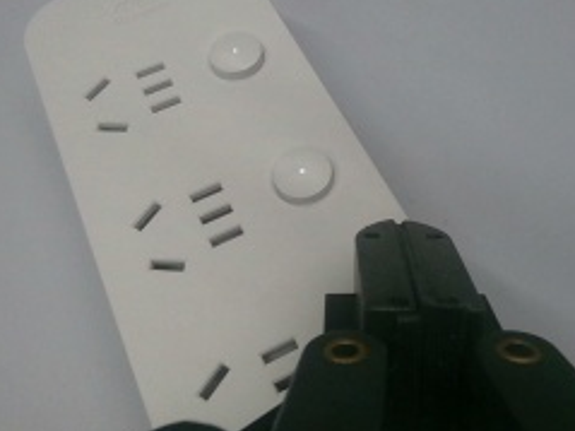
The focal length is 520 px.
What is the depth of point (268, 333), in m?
0.11
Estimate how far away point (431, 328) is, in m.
0.07
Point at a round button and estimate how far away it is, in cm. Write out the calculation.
Pixel: (236, 49)
Edge pixels: (210, 55), (263, 55)
Size in the image = 263 - 210 = 53 px
Real size ≈ 1.4 cm
Depth = focal length × real size / size in the image = 520 × 1.4 / 53 = 13.7 cm
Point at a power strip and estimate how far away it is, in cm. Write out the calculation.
Pixel: (229, 189)
Edge pixels: (87, 233), (356, 143)
Size in the image = √((356 - 87)² + (233 - 143)²) = 284 px
Real size ≈ 6.5 cm
Depth = focal length × real size / size in the image = 520 × 6.5 / 284 = 11.9 cm
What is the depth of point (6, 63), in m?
0.18
